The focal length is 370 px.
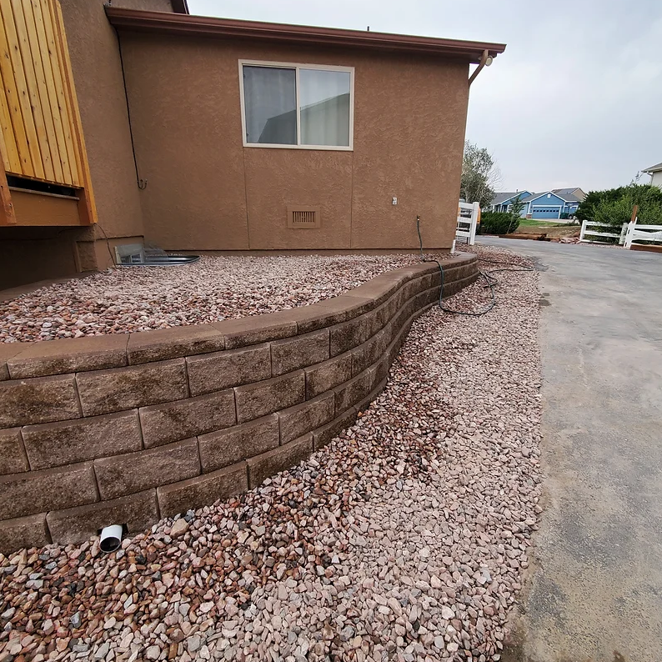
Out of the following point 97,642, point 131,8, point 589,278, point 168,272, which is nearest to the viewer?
point 97,642

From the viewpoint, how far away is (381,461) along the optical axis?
2.38 metres

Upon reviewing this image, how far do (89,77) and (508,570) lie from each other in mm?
5958

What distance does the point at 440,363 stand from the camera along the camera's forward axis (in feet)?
12.0

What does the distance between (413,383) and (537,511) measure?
1378mm

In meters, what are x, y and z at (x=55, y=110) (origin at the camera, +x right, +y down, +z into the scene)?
(-2.46, -1.97, 3.32)

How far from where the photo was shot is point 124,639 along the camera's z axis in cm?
142

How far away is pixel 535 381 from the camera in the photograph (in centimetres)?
338

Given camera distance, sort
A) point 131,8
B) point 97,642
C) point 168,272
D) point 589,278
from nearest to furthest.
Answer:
point 97,642 → point 168,272 → point 131,8 → point 589,278

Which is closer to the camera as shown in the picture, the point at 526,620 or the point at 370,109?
the point at 526,620

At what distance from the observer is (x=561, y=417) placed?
2.87 metres

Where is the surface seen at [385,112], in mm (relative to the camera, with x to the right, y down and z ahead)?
(906, -3615, 6154)

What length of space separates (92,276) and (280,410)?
9.72 ft

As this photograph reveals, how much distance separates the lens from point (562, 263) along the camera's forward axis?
9.14 meters

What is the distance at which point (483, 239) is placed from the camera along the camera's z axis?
1657 centimetres

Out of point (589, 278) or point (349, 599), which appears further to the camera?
point (589, 278)

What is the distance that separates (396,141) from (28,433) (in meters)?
6.44

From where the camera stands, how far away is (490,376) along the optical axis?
347cm

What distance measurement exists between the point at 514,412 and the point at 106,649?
9.24ft

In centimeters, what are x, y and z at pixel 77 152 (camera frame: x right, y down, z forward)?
(-253, -178, 371)

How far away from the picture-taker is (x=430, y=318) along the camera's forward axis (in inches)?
189

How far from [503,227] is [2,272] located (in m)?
25.7
